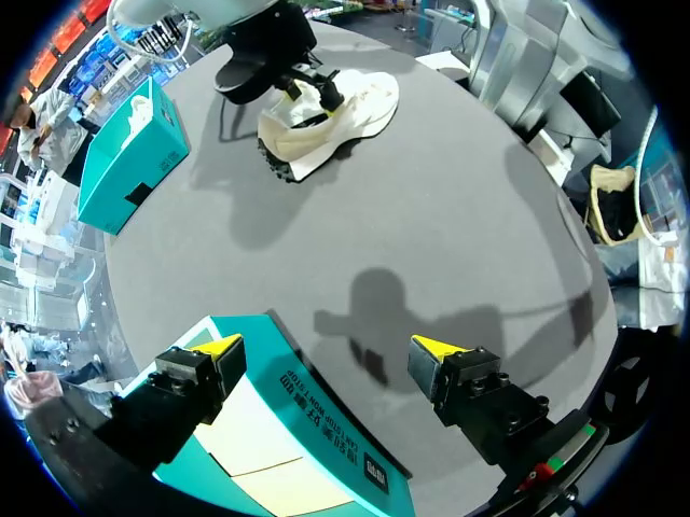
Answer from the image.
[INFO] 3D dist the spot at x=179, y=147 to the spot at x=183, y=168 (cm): 5.1
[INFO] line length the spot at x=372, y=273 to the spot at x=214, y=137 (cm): 43.6
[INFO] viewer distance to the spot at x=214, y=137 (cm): 39.5
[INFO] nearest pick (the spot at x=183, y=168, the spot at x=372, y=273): spot at x=372, y=273
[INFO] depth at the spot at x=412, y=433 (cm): 25.3
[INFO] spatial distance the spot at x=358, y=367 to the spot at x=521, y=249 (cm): 32.3
